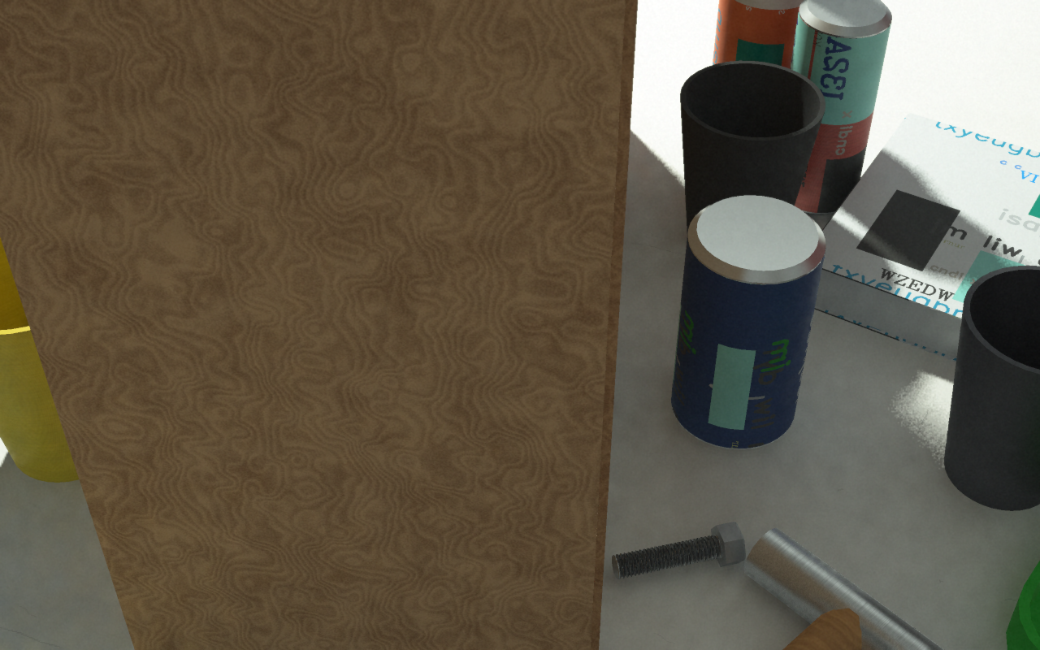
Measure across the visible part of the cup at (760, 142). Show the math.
Physical size ≈ 7.4 cm
Edge pixels: (682, 147), (814, 140)
Size in pixels = √((814 − 682)² + (147 − 140)²) = 132 px
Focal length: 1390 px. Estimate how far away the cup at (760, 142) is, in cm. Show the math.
Depth = focal length × physical size / size in pixels = 1390 × 7.4 / 132 = 77.9 cm
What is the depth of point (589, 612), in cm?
55.8
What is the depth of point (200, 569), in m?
0.561
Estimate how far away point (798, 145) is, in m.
0.768
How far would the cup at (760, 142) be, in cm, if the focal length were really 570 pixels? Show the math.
Depth = focal length × physical size / size in pixels = 570 × 7.4 / 132 = 32.0 cm
